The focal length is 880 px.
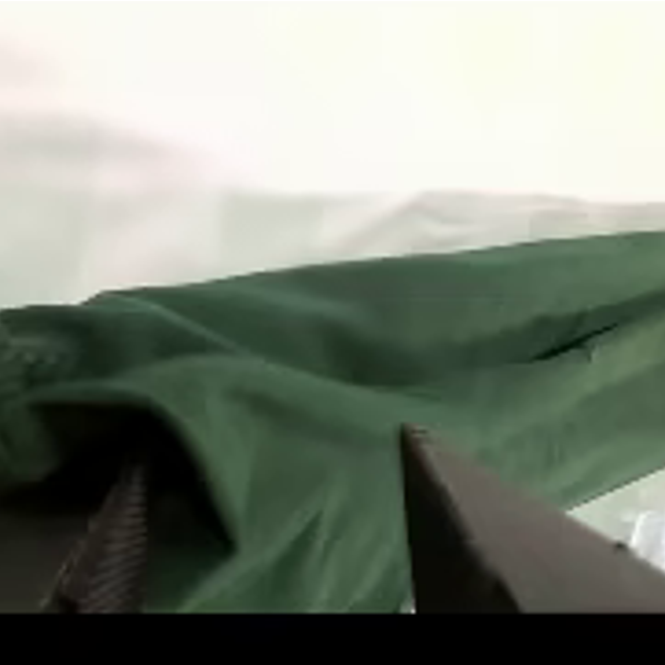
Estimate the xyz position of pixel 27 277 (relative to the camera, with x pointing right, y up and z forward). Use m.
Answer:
(-0.067, 0.012, 0.190)

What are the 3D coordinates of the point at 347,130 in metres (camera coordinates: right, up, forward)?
(0.004, 0.056, 0.246)

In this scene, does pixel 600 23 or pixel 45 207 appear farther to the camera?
pixel 600 23

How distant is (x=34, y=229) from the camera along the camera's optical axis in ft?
0.61

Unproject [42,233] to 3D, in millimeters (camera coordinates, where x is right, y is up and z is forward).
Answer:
(-63, 22, 189)

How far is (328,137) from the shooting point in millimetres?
241

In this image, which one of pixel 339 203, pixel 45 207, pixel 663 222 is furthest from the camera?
pixel 663 222

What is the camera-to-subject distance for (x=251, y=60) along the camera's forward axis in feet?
0.70

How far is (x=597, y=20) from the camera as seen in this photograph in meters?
0.32

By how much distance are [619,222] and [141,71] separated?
0.26 meters

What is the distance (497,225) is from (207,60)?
15.0cm

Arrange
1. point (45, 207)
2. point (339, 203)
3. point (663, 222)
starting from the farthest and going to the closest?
point (663, 222)
point (339, 203)
point (45, 207)

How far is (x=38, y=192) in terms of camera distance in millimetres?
184

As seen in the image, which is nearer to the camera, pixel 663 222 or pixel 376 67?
pixel 376 67

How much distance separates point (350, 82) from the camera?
0.785 ft

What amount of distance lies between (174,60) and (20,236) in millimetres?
52

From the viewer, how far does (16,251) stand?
0.610 ft

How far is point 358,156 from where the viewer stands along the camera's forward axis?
25.3cm

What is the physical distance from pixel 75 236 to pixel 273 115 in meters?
0.06

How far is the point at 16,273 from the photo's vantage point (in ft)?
0.62

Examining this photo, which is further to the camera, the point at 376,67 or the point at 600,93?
the point at 600,93

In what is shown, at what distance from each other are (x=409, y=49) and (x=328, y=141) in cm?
3.8
